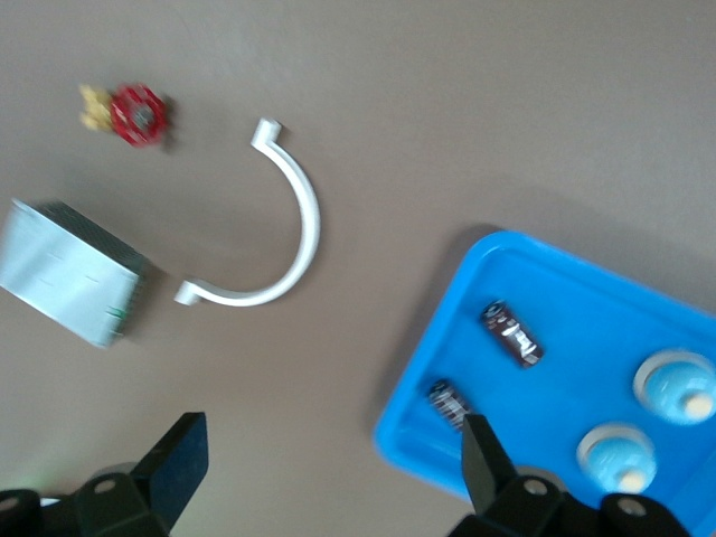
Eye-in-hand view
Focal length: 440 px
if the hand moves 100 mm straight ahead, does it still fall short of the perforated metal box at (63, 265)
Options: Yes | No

Yes

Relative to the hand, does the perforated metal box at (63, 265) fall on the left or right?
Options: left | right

left

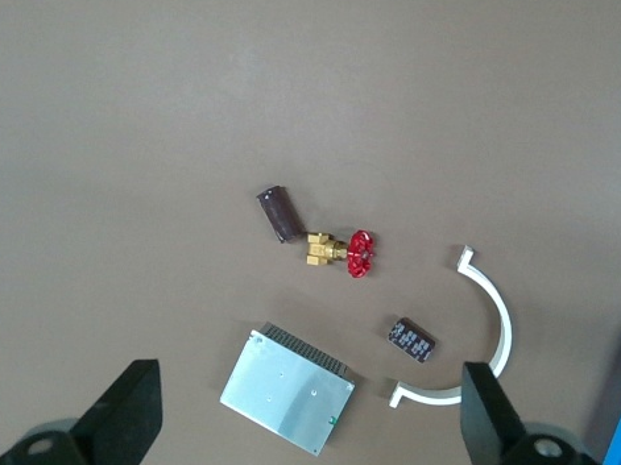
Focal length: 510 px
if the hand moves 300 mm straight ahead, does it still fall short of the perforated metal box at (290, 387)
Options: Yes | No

Yes

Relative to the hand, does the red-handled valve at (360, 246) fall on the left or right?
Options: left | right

right

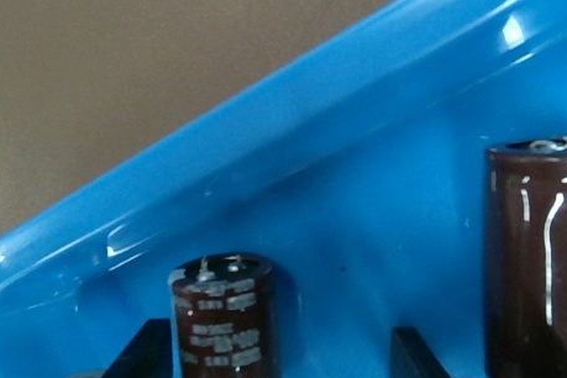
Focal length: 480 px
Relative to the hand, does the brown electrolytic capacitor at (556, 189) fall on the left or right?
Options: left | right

right

